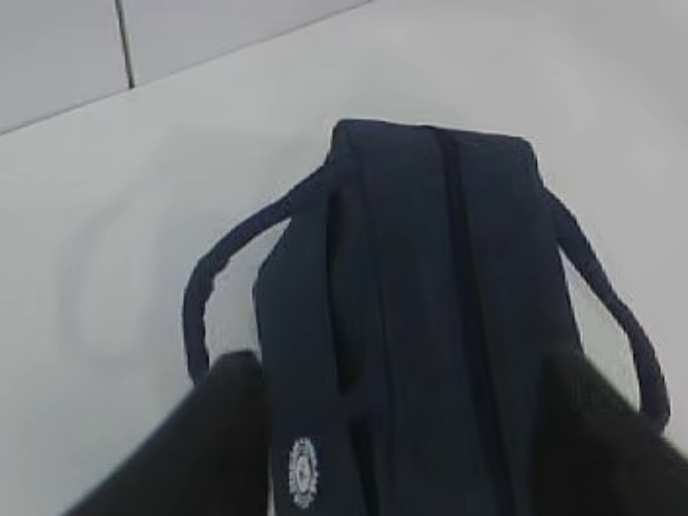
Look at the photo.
In terms of distance to the camera, between the spot at pixel 556,315 and the spot at pixel 640,153 the larger belongs to the spot at pixel 640,153.
The spot at pixel 258,155 sits 681 mm from the camera.
The direct distance between the spot at pixel 100,34 and the spot at pixel 88,473 works out to 275 mm.
The z-distance from the camera to the spot at pixel 100,34 is 628 mm.
Measured in 3D, the distance from the spot at pixel 556,315 to the spot at pixel 258,155 is 307 mm.
The depth of the spot at pixel 153,32 is 656 mm.
Between the spot at pixel 245,55 and the spot at pixel 88,473, the one closer to the camera is the spot at pixel 88,473.
The straight-line distance between the spot at pixel 640,153 and the spot at pixel 153,32 is 365 mm.
